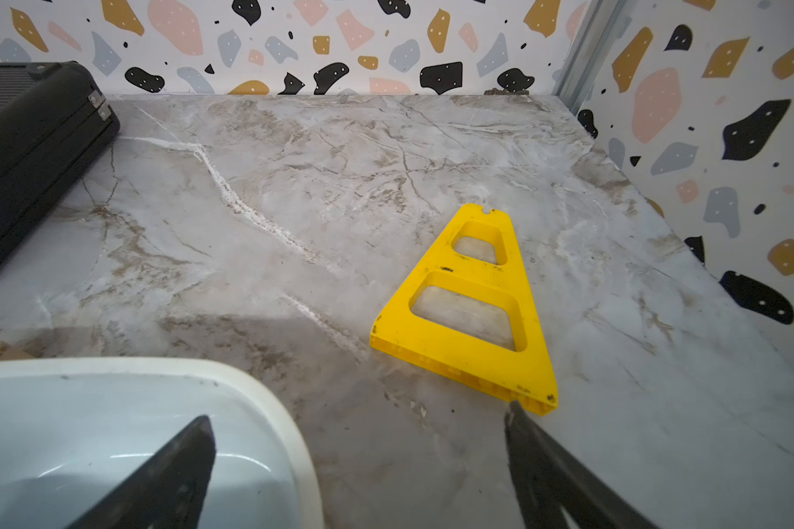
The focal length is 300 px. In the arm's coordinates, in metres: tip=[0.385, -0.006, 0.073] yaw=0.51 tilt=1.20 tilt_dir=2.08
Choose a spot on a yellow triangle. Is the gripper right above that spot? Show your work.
Yellow triangle: pixel (508, 374)
Where the gripper would land: (363, 468)
Gap right in the image ≈ 0.073 m
Gap up in the image ≈ 0.036 m
Image right, in the arm's axes = (cos(yaw), sin(yaw)) = (cos(0.51), sin(0.51)) = (0.873, 0.488)
Image up, in the arm's axes = (-sin(yaw), cos(yaw)) = (-0.488, 0.873)
Move = gap right * image right + gap up * image up = 0.073 * (0.873, 0.488) + 0.036 * (-0.488, 0.873) = (0.046, 0.067) m
New position = tip + move = (0.385, -0.006) + (0.046, 0.067) = (0.431, 0.061) m
Distance to move = sqrt(0.046^2 + 0.067^2) = 0.081 m
Lined up (within 0.02 m)? 0.081 >= 0.02, so no
